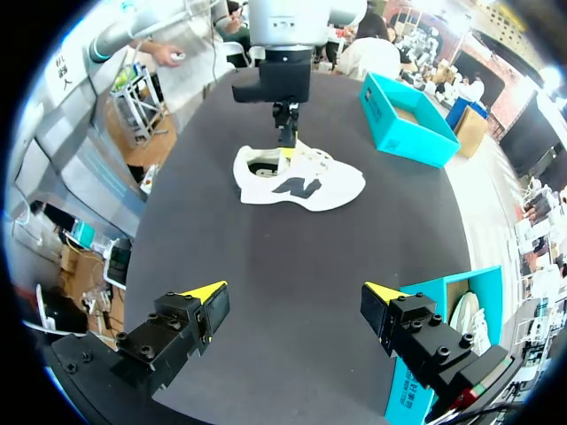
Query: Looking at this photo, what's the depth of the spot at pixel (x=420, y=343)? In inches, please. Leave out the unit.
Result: 1.7
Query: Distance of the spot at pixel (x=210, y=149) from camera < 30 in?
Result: Yes
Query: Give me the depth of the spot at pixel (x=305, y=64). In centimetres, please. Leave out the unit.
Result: 16.9
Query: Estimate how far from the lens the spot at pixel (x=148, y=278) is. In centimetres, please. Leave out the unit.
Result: 30.9
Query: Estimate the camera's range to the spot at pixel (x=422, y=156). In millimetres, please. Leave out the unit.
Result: 504
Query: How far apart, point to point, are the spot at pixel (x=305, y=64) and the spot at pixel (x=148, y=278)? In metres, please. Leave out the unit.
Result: 0.495
